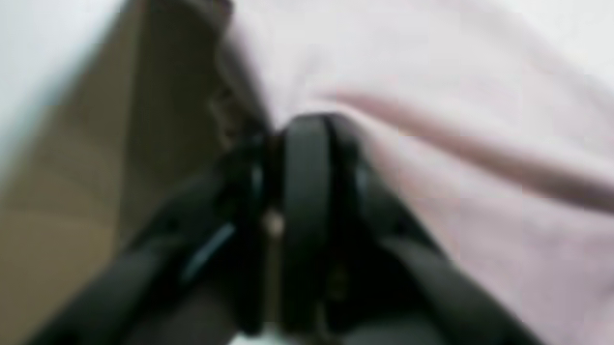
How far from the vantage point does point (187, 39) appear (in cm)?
17.1

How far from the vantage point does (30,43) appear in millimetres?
150

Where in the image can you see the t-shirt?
(478,146)

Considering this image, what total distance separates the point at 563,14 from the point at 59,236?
27.1 cm

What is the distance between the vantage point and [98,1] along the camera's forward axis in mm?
160

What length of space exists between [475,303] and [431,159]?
0.497 ft

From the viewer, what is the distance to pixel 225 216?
0.291 ft

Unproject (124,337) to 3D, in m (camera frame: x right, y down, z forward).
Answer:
(-0.022, 0.020, 0.063)

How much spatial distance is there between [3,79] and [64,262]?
56 mm

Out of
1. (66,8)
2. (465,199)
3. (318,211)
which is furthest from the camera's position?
(465,199)

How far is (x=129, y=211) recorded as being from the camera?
0.16m

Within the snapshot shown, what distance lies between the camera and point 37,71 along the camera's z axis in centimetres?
15.1

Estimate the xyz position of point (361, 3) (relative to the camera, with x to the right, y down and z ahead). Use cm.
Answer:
(2.0, -6.5, 20.4)

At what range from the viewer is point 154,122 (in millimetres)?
169

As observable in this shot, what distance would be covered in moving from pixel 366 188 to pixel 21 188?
107mm

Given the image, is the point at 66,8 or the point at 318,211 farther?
the point at 66,8

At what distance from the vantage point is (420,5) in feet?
0.73

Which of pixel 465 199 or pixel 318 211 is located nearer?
pixel 318 211
